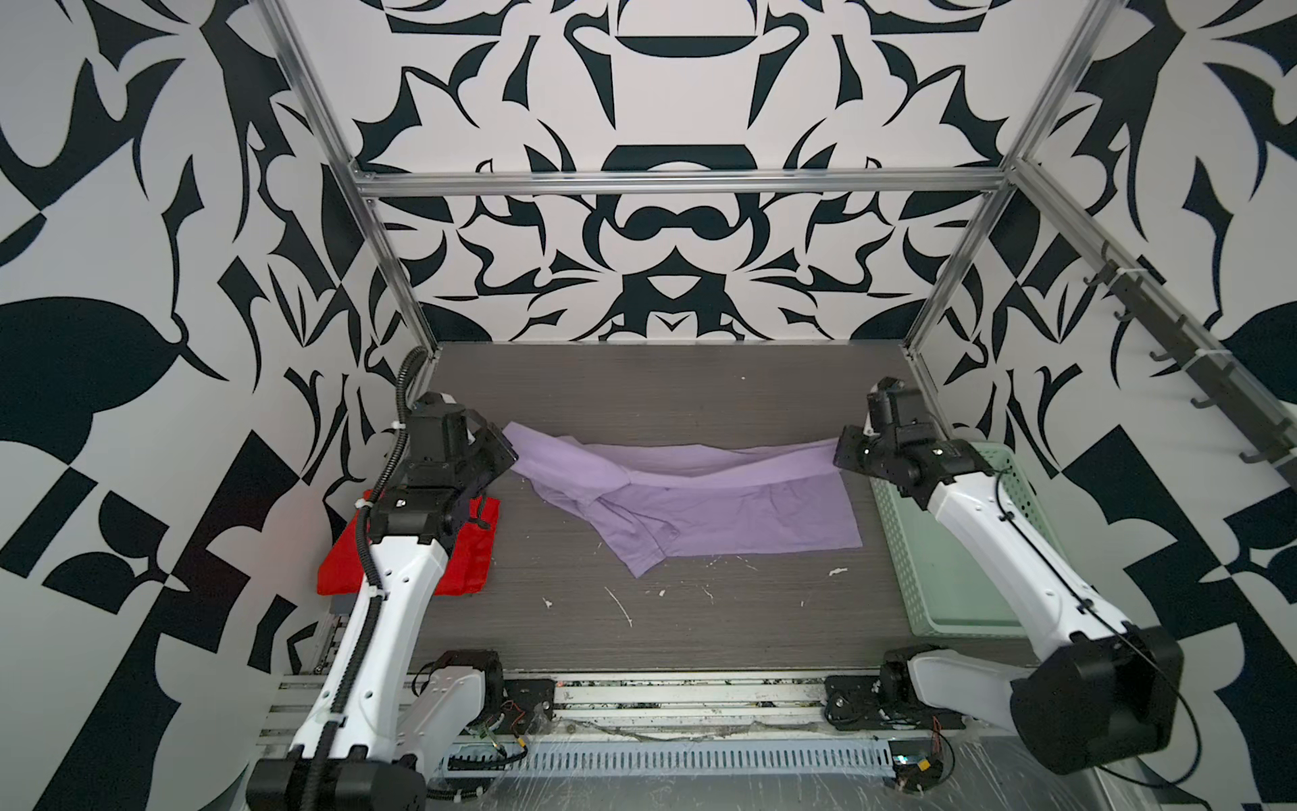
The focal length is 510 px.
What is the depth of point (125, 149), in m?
0.55
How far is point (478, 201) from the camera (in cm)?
99.7
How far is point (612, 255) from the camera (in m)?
1.10
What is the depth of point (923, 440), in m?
0.63
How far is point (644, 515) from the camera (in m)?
0.94
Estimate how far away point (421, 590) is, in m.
0.49
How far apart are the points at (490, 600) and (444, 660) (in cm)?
21.0
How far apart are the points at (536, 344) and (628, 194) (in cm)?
44.6
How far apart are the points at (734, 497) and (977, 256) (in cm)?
70.5
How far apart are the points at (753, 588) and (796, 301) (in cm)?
65.6
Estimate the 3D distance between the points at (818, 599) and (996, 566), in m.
0.41
